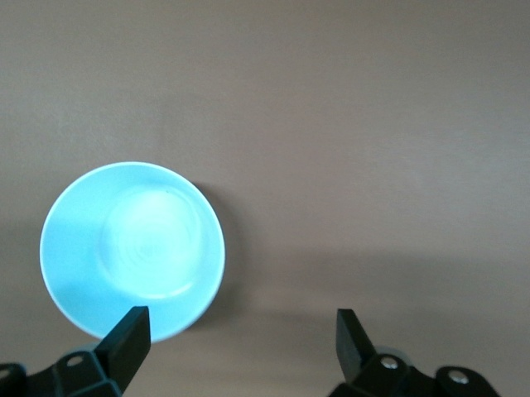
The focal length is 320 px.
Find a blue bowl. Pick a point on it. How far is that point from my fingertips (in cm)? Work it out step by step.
Where the fingertips would meet: at (246, 316), depth ~ 16.4 cm
Blue bowl: at (131, 237), depth ~ 24.6 cm
Forward = object depth - fingertip depth = 24.6 - 16.4 = 8.2 cm
Right of the fingertips ~ -9.4 cm
Down from the fingertips ~ -3.0 cm
Straight-line distance = sqrt(forward**2 + right**2 + down**2) = sqrt(8.2**2 + (-9.4)**2 + (-3.0)**2) = 12.8 cm
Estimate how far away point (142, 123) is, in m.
0.251
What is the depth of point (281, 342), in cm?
25.4
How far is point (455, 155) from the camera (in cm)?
25.6
